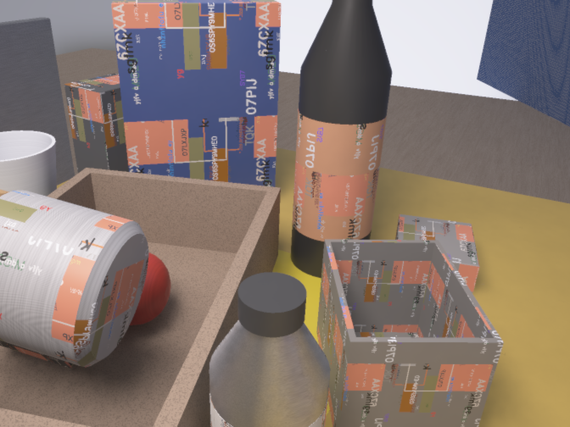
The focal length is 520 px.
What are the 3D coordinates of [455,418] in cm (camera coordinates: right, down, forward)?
(10.1, 12.2, 31.3)

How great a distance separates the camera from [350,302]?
40.3 cm

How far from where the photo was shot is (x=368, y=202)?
463 mm

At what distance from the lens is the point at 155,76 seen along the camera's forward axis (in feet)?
1.723

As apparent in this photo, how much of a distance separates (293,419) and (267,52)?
0.412 metres

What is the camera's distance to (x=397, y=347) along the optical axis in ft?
0.938

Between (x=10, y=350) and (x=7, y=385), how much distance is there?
3.7 cm

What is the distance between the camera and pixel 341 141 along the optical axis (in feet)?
1.395

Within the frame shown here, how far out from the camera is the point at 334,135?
424 mm

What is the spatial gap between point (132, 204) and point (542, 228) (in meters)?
0.451

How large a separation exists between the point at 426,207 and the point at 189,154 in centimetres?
29.0

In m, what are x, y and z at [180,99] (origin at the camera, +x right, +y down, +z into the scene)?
(-0.111, -0.121, 0.542)

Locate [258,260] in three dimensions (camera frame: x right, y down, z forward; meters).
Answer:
(-0.021, 0.037, 0.409)

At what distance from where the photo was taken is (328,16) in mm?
410

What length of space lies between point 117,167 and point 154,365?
333mm

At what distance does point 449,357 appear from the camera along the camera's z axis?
0.291 metres

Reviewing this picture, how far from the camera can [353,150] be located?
0.429m
